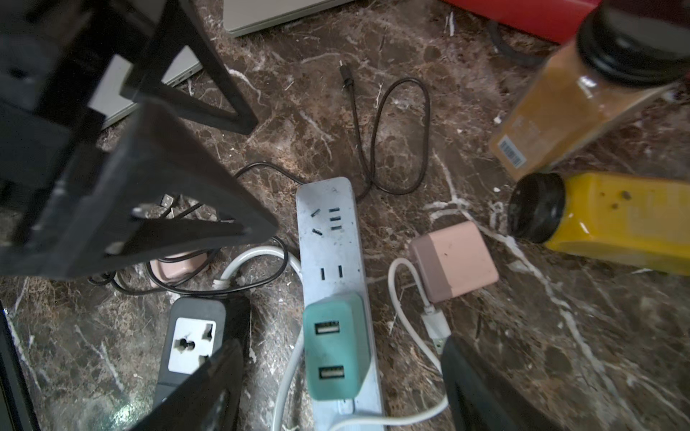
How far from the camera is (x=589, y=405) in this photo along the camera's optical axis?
0.151 m

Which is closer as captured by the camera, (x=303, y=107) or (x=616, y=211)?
(x=616, y=211)

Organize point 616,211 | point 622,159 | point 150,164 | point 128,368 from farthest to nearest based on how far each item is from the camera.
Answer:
point 128,368, point 622,159, point 616,211, point 150,164

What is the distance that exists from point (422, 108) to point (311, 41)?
14.0 cm

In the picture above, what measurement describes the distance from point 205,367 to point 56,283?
0.305 metres

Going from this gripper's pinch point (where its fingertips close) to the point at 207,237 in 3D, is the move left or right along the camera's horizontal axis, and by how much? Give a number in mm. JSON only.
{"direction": "left", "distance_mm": 64}

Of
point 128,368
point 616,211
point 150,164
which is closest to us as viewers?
point 150,164

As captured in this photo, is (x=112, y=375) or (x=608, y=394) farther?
(x=112, y=375)

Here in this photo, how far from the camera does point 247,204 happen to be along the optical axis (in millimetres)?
105

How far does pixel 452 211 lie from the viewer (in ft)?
0.631

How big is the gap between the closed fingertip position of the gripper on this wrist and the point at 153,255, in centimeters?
8.6

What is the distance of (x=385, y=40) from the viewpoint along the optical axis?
9.44 inches

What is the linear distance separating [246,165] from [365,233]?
5.23 inches

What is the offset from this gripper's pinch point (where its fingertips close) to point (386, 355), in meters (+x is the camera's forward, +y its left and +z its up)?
(0.083, -0.031, -0.047)

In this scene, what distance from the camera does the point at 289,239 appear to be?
21.2 centimetres

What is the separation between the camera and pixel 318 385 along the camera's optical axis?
0.112m

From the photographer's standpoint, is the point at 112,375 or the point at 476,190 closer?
the point at 476,190

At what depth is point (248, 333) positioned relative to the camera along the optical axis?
20.0 centimetres

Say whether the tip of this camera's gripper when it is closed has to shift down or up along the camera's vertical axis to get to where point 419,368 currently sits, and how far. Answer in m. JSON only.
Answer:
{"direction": "down", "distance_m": 0.052}

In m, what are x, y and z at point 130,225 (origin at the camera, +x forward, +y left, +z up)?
(0.080, 0.070, -0.004)

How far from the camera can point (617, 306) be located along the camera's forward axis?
0.159 metres

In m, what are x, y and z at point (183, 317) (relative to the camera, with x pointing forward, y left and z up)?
(0.181, 0.119, -0.072)

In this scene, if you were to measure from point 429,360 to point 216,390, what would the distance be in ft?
0.482

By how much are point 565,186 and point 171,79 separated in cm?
36.5

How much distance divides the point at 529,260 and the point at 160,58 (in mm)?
271

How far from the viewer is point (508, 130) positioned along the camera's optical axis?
0.538 ft

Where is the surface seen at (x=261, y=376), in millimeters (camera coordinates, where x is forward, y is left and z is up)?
(190, 65, -119)
